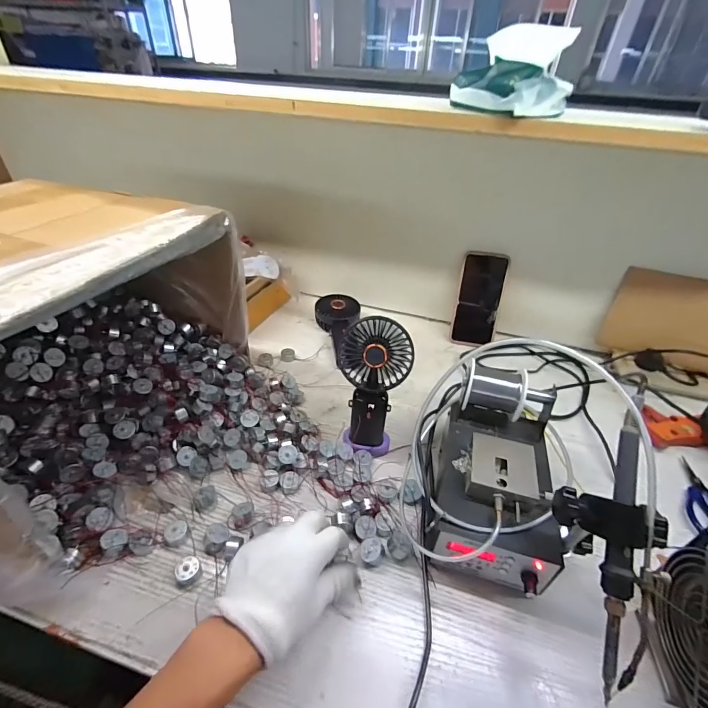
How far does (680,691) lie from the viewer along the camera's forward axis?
0.312 metres

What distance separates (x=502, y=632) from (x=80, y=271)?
0.493 meters

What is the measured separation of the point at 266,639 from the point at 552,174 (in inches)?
31.04

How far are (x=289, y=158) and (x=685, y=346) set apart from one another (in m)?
0.840

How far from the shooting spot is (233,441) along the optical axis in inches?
18.91

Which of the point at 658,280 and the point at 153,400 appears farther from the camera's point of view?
the point at 658,280

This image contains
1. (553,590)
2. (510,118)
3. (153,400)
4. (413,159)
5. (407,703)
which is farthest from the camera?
(413,159)

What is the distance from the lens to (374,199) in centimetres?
79.2

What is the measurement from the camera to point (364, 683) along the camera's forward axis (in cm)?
31.5

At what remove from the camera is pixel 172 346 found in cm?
54.5

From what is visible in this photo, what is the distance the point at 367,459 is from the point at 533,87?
1.504 ft

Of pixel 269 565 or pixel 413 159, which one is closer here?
pixel 269 565

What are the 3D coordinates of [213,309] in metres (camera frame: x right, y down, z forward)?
(-0.206, -0.065, 0.547)

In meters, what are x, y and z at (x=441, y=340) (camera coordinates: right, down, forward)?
(0.168, -0.027, 0.713)

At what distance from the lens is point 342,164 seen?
2.663 ft

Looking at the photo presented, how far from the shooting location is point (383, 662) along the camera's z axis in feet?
1.067

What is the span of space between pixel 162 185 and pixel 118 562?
2.294 feet

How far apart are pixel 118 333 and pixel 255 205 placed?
44.9cm

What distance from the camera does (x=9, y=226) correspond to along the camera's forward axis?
0.377 metres

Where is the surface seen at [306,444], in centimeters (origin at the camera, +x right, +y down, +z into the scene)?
(-6.1, 11.6, 47.9)

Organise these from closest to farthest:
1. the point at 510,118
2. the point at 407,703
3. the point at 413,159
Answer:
1. the point at 407,703
2. the point at 510,118
3. the point at 413,159

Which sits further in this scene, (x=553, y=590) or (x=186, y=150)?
(x=186, y=150)

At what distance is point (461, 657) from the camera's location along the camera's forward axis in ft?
1.079
